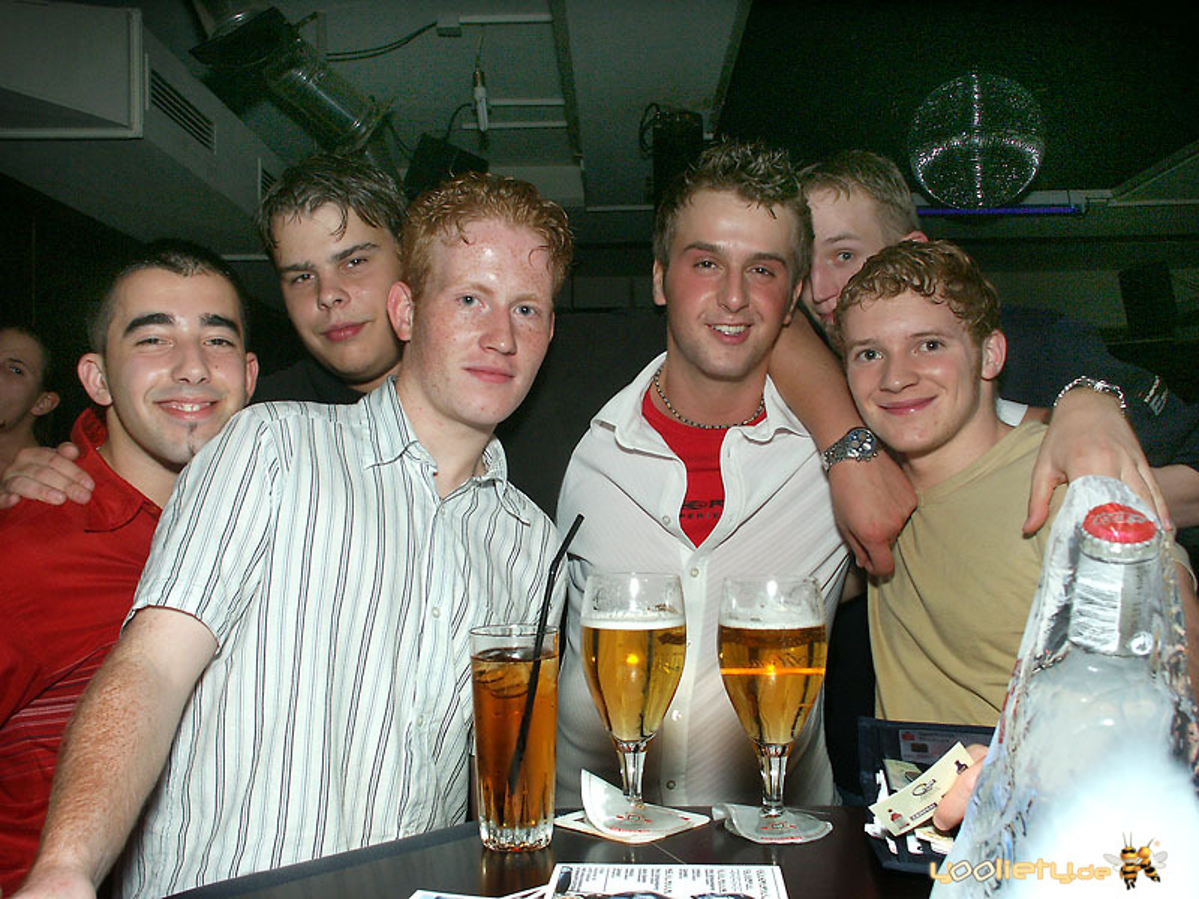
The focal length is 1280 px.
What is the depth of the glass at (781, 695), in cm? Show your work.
Endpoints: (773, 577), (778, 844)
Actual size: about 20.3 cm
Size in the image = sqrt((778 - 773)^2 + (844 - 577)^2) = 267 px
Distance from the camera = focal length * actual size / size in the image = 1280 * 20.3 / 267 = 97.3 cm
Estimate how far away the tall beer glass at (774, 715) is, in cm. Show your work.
Endpoints: (770, 578), (775, 845)
Actual size: about 20.3 cm
Size in the image = sqrt((775 - 770)^2 + (845 - 578)^2) = 267 px
Distance from the camera = focal length * actual size / size in the image = 1280 * 20.3 / 267 = 97.3 cm
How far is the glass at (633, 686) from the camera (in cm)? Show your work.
Endpoints: (632, 573), (632, 831)
Actual size: about 20.2 cm
Size in the image = 831 - 573 = 258 px
Distance from the camera = focal length * actual size / size in the image = 1280 * 20.2 / 258 = 100.2 cm
